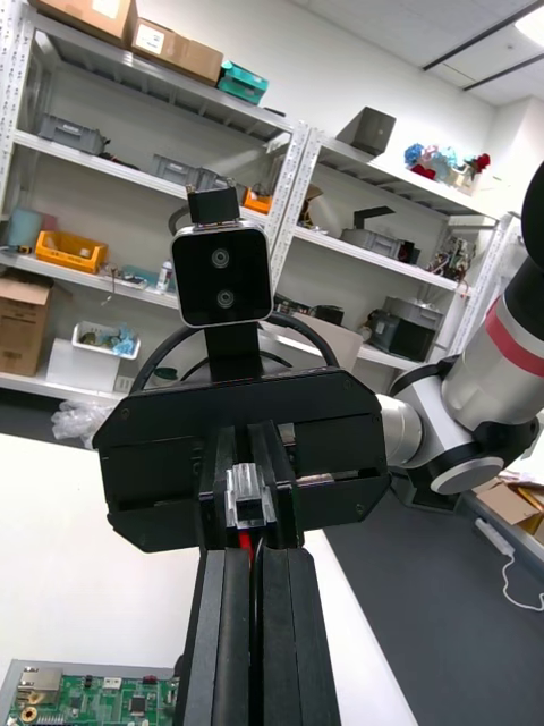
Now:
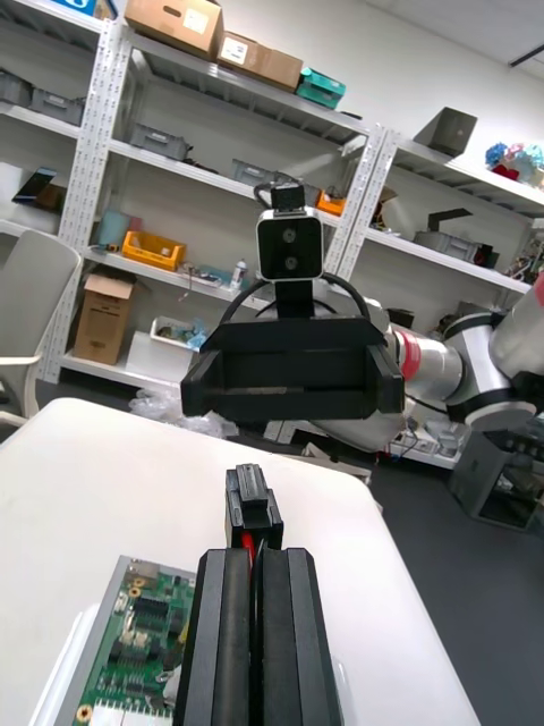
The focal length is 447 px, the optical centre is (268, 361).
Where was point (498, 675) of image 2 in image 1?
[436, 660]
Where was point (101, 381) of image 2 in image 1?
[19, 394]
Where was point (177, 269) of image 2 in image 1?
[98, 271]
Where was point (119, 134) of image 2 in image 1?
[26, 125]
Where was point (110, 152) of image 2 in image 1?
[16, 144]
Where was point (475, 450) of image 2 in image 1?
hidden
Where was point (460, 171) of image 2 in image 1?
[382, 170]
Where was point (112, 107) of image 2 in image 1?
[15, 94]
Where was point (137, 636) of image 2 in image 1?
out of view
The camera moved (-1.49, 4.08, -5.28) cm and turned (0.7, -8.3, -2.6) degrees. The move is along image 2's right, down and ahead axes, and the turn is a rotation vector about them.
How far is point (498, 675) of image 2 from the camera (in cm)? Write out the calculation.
Match in image 1: (436, 660)
Lens distortion: too large to triangulate
Depth by eye ≈ 156.2 cm
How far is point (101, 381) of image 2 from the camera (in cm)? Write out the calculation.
Match in image 1: (19, 394)
Lens distortion: small
With the camera's turn undone = (19, 394) rotated by (-0.7, 8.3, 2.6) degrees = (97, 388)
Shift in y = 388 − 381 = 7 px, too small to triangulate
Depth by eye ≈ 276.2 cm
